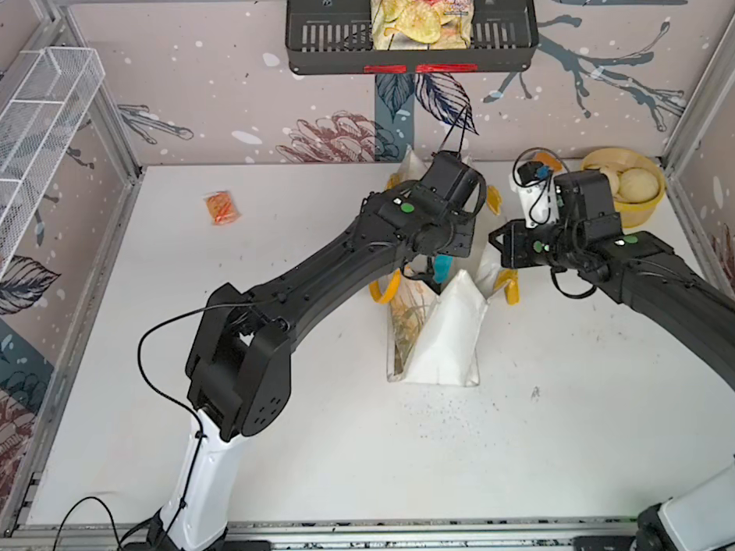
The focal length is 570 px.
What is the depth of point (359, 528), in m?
0.804
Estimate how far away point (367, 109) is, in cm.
119.3
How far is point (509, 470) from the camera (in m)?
0.837
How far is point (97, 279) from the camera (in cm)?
111.8
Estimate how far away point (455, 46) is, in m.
0.896
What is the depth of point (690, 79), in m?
1.144
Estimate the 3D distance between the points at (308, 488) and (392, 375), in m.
0.208
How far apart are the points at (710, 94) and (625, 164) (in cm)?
20.0
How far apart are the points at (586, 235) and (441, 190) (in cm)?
18.1
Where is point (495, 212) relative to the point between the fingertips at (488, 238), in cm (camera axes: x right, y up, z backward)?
1.1, 4.0, -0.7
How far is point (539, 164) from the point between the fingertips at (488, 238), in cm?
14.9
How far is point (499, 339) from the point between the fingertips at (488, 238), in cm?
19.9
